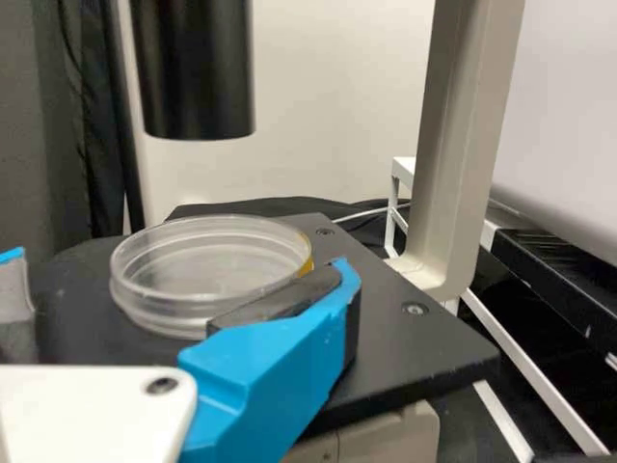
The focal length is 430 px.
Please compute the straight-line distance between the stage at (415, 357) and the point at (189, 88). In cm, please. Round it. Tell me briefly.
Measured point to point, the stage at (415, 357) and the point at (189, 88) are 12 cm apart.

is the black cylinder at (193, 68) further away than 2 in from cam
yep

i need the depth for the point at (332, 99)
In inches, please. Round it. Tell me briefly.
Seen from the camera, the point at (332, 99) lies at a depth of 33 in.

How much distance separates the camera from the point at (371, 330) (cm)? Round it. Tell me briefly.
The distance from the camera to the point at (371, 330) is 16 cm.

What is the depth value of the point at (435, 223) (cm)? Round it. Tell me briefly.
Measured from the camera, the point at (435, 223) is 24 cm away.

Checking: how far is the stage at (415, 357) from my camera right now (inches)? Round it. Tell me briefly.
The stage at (415, 357) is at a depth of 6 in.

